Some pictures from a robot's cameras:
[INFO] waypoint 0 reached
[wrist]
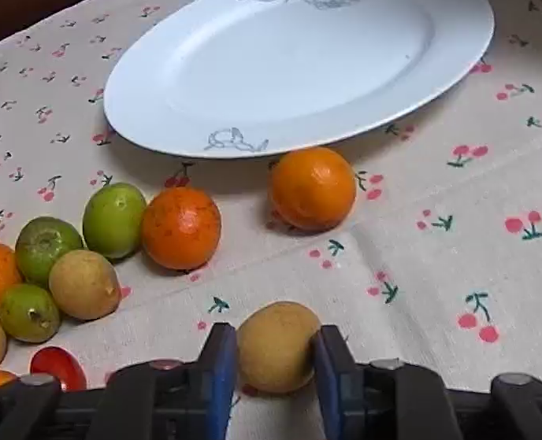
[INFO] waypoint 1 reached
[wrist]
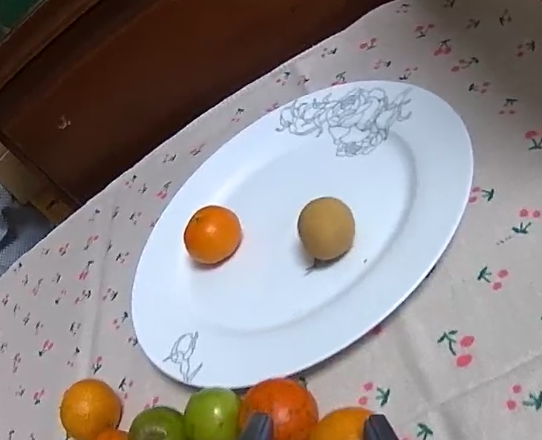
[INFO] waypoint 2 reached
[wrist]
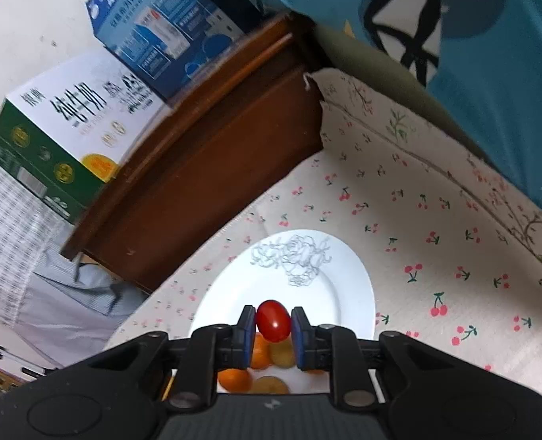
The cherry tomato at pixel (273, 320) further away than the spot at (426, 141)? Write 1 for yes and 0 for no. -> 0
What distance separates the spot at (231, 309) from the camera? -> around 11.7 inches
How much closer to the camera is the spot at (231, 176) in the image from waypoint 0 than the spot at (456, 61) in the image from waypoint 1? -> 2.5 inches
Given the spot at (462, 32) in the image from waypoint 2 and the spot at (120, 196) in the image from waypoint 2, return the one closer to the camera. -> the spot at (462, 32) in the image from waypoint 2
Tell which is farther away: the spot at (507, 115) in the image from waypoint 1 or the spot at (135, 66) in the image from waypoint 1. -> the spot at (135, 66) in the image from waypoint 1
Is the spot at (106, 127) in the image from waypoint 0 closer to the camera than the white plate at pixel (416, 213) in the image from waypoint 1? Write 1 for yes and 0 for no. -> 0
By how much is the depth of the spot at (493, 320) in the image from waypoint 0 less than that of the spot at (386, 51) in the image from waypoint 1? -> 7.9 inches
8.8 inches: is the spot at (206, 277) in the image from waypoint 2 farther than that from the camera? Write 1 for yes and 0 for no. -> 1
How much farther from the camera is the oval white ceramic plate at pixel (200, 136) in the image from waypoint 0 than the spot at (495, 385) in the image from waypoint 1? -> 2.9 inches
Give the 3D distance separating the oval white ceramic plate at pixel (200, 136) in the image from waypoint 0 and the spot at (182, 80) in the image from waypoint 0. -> around 3.0 inches
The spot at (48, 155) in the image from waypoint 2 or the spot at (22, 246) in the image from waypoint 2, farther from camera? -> the spot at (22, 246) in the image from waypoint 2
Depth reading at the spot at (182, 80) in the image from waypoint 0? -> around 12.2 inches
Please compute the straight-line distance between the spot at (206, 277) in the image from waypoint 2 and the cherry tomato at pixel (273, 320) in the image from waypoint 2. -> around 9.7 inches
